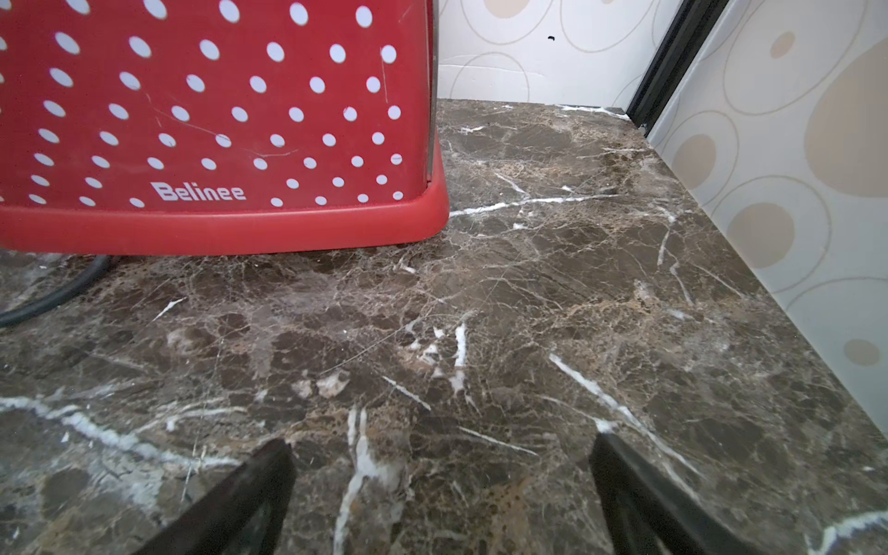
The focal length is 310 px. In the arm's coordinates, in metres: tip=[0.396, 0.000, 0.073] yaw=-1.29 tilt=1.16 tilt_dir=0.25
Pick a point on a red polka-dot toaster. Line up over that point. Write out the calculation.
Red polka-dot toaster: at (205, 126)
Spot straight below the gripper: (435, 486)
Gap right in the picture ≈ -0.111 m
Gap up in the picture ≈ 0.115 m
Picture right, in the arm's axes = (cos(yaw), sin(yaw)) = (cos(-1.29), sin(-1.29)) = (0.277, -0.961)
Picture up, in the arm's axes = (-sin(yaw), cos(yaw)) = (0.961, 0.277)
Move = gap right × picture right + gap up × picture up = -0.111 × (0.277, -0.961) + 0.115 × (0.961, 0.277) = (0.080, 0.139) m
New position = tip + move = (0.396, 0.000) + (0.080, 0.139) = (0.476, 0.139) m
Distance to move = √(0.080² + 0.139²) = 0.160 m
Lined up before moving (within 0.02 m)? 0.160 ≥ 0.02, so no
